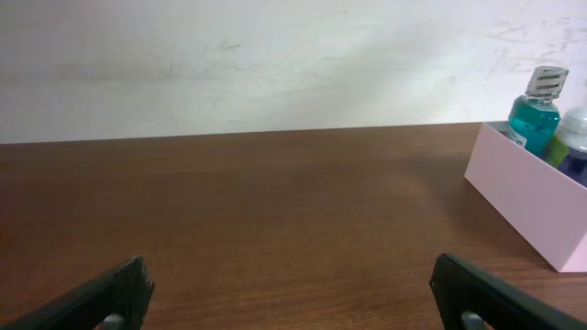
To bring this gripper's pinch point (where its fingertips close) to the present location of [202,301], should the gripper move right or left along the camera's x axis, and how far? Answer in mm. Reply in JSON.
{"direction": "left", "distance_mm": 86}

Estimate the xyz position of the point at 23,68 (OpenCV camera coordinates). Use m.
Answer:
(-0.477, -0.171, 0.518)

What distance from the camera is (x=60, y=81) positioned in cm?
53.6

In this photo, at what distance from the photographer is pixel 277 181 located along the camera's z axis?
0.459 meters

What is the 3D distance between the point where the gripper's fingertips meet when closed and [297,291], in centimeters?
21.0

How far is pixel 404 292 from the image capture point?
0.284 metres

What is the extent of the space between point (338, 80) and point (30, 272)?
0.542 metres

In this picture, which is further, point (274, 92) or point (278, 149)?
point (274, 92)

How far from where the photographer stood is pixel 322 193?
428 mm

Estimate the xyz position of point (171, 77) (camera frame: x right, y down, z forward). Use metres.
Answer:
(-0.230, -0.166, 0.556)

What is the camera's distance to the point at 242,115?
60.9cm

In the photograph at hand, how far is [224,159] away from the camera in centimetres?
52.4

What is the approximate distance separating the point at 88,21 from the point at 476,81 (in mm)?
745

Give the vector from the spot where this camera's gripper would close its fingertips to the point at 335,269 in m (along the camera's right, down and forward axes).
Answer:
(0.043, 0.075, 0.214)

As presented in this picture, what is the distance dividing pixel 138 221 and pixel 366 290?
0.951 ft

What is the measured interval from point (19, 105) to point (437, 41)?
0.803 m

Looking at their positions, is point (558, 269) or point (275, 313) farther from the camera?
point (558, 269)

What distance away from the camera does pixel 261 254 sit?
329mm

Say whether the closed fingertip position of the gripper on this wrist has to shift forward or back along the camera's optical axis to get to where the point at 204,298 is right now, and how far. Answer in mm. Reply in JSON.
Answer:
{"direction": "forward", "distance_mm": 186}

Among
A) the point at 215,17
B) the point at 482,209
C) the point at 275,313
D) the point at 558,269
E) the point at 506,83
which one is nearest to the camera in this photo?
the point at 275,313

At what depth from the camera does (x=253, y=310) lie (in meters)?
0.270

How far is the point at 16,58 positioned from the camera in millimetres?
508

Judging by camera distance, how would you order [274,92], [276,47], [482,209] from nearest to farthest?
[482,209] → [276,47] → [274,92]

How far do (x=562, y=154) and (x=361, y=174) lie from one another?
0.249 meters

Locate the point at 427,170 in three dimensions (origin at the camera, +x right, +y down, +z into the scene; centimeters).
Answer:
(21.6, 0.7, 48.2)

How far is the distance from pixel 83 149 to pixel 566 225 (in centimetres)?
73.1

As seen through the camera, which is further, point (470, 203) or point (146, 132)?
point (146, 132)
